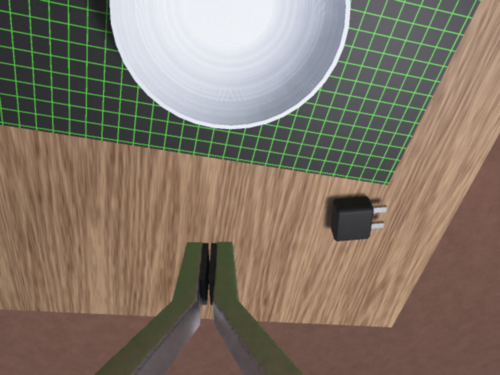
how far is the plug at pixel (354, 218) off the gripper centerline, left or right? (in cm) 12.1 cm right, roughly.
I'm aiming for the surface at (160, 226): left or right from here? The answer is left.
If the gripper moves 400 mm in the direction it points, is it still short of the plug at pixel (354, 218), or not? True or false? false
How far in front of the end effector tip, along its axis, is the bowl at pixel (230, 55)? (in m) Still 0.255 m.
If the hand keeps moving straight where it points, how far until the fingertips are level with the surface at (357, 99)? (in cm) I'd say 26.5 cm.
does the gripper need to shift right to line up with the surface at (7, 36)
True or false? false
